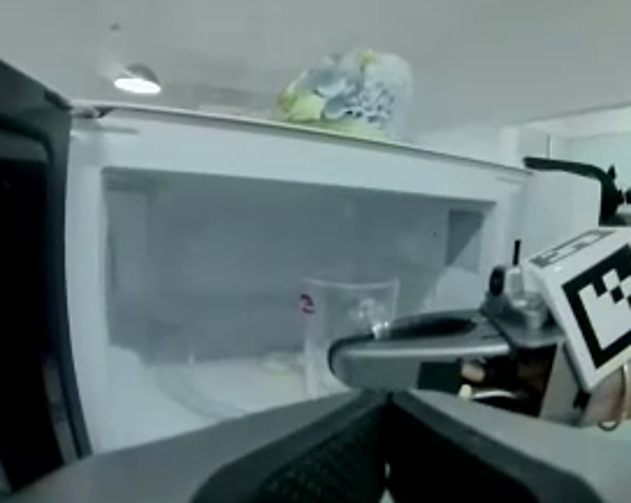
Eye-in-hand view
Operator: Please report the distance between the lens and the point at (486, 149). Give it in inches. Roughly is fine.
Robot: The camera is separated from the point at (486, 149) by 197in.
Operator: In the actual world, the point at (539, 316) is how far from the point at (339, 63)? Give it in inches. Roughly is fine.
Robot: The real-world distance between the point at (539, 316) and the point at (339, 63) is approximately 9in.
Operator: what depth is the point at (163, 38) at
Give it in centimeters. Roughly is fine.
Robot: The point at (163, 38) has a depth from the camera of 465cm.
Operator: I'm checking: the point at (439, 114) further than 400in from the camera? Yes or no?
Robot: no
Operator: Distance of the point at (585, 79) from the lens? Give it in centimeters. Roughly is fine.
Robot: The z-distance from the camera to the point at (585, 79) is 267cm.
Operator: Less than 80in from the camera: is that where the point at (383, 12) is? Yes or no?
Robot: no
